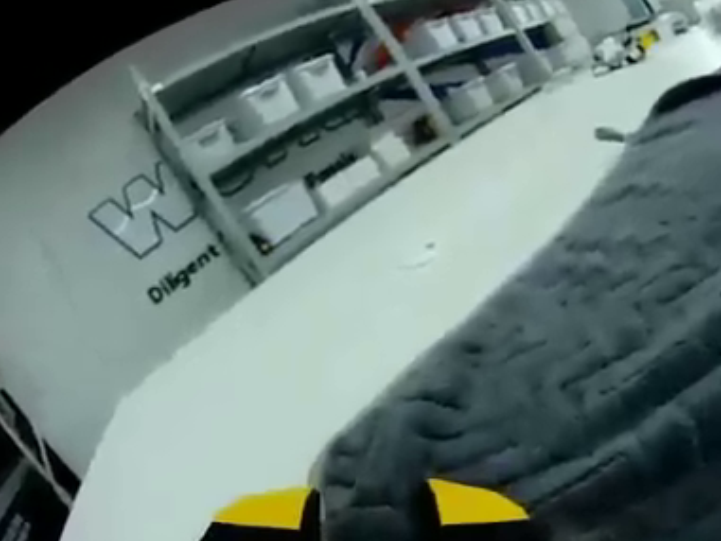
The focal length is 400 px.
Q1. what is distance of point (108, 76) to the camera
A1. The camera is 2142 mm from point (108, 76).

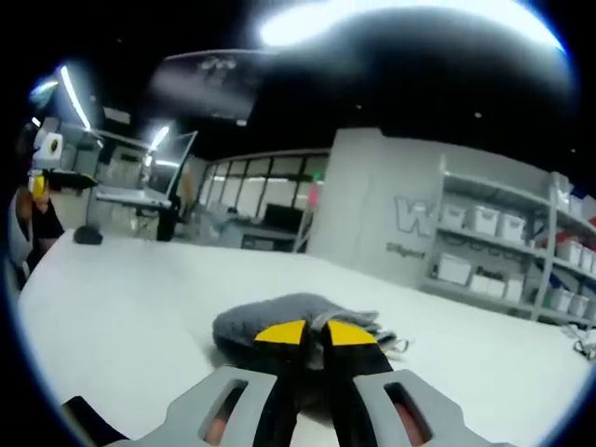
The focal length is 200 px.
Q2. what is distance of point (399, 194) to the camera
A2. The camera is 2555 mm from point (399, 194).

